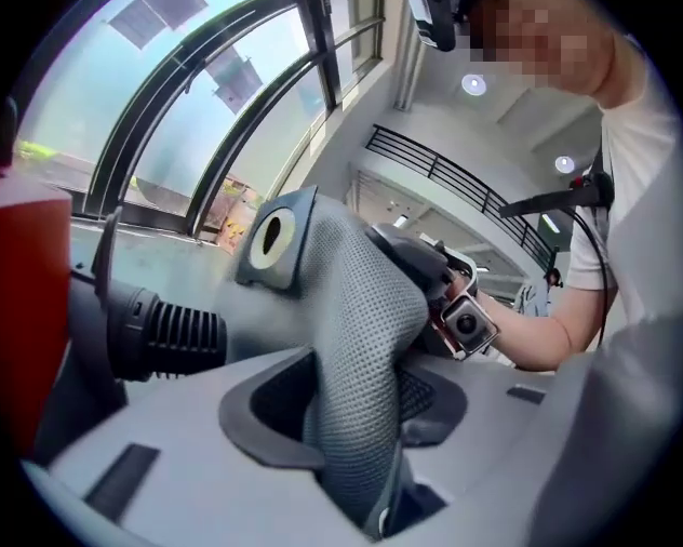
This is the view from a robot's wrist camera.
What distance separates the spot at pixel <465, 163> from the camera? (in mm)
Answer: about 2857 mm
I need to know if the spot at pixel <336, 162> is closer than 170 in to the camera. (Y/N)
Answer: Y
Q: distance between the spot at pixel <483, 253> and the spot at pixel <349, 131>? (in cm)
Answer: about 422.7 cm
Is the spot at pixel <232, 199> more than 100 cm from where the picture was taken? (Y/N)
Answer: Y
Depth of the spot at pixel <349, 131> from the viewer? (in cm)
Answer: about 235.0 cm
